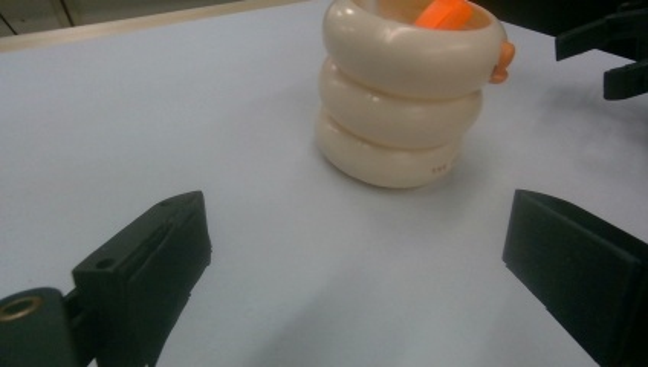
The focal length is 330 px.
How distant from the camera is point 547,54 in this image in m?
0.426

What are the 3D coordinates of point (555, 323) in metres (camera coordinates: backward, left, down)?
(-0.160, -0.112, 0.068)

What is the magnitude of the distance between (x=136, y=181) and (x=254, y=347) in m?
0.128

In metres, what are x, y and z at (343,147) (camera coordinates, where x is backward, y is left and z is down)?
(-0.205, -0.012, -0.022)

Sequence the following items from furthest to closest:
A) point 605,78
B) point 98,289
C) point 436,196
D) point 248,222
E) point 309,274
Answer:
point 605,78
point 436,196
point 248,222
point 309,274
point 98,289

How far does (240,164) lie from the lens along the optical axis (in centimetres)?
22.3

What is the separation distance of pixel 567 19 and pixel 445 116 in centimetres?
61.6

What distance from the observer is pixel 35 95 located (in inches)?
10.08

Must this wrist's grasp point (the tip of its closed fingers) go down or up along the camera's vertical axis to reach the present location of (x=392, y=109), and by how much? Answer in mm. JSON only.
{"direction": "up", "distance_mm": 47}

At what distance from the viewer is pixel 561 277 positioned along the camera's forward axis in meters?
0.075

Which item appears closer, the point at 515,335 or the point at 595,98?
the point at 515,335

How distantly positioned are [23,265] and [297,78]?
0.789 ft

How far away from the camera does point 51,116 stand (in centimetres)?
23.9

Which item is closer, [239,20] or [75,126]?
[75,126]

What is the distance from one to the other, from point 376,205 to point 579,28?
27.0 centimetres

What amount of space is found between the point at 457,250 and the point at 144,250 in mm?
167

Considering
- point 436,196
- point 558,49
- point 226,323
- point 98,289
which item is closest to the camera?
point 98,289

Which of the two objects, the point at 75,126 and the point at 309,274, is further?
the point at 75,126

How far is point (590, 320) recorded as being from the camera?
0.224ft

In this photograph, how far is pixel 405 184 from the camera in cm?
20.6

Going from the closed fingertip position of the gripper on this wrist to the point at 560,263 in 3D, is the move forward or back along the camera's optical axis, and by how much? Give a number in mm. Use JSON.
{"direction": "back", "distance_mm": 39}

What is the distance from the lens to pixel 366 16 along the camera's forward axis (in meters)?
0.165

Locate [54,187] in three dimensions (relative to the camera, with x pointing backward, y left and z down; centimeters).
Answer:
(-19.4, 16.0, 0.2)

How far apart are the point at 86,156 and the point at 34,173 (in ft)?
0.092

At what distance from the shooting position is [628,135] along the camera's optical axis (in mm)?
296

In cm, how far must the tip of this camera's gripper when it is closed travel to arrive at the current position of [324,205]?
9.1

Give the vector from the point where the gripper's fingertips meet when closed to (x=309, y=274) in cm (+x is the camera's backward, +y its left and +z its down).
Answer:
(-5.5, 1.7, 3.9)
